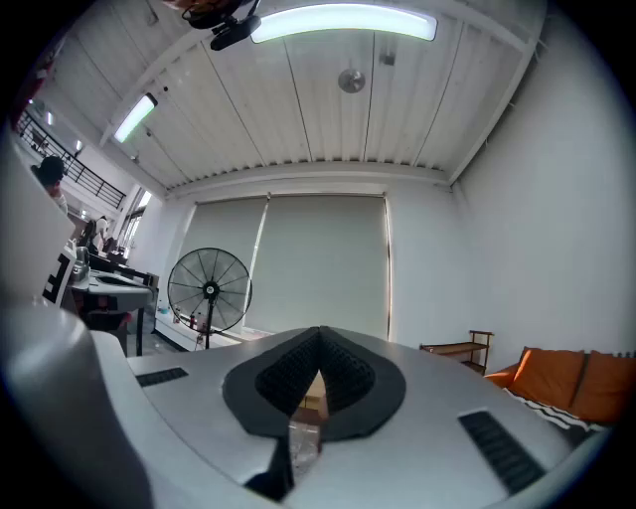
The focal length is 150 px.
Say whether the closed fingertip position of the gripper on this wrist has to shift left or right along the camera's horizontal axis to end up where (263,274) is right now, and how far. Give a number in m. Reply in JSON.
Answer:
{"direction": "left", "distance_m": 0.708}

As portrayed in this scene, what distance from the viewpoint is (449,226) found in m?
1.524

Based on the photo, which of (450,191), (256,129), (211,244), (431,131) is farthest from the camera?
(211,244)

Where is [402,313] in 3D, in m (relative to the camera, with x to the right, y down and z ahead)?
(0.830, 0.618, 1.326)

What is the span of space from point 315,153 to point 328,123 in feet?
1.515

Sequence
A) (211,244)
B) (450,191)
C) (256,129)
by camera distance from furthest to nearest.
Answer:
(211,244) → (450,191) → (256,129)

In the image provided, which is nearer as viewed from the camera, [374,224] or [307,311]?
[307,311]

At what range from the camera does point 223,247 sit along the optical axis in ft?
6.635

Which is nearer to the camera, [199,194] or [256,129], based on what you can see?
[256,129]

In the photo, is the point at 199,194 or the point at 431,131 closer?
the point at 431,131

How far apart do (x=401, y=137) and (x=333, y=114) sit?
2.772ft

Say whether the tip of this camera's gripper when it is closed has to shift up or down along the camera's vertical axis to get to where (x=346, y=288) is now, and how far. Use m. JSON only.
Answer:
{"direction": "down", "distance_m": 0.363}

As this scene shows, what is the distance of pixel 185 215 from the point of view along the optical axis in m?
2.279

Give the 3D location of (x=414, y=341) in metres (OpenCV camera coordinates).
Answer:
(0.950, 0.898, 1.220)

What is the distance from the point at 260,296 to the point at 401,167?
99.10 inches

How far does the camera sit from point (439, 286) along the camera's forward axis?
1.342m

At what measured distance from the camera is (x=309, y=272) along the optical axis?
1.753 meters

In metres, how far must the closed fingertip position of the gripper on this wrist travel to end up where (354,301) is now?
1.619

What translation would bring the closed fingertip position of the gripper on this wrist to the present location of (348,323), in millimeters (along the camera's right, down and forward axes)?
(315, 732, 1426)

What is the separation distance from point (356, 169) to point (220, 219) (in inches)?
88.54

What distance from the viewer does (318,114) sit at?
127.6 cm

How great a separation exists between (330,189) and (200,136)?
2037 millimetres

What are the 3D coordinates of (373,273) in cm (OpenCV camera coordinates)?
(61.2, 25.2, 166.4)

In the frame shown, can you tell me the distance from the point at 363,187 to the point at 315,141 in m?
0.862

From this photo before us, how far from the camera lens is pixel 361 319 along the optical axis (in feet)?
5.015

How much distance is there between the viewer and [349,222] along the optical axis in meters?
1.895

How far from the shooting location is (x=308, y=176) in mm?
1941
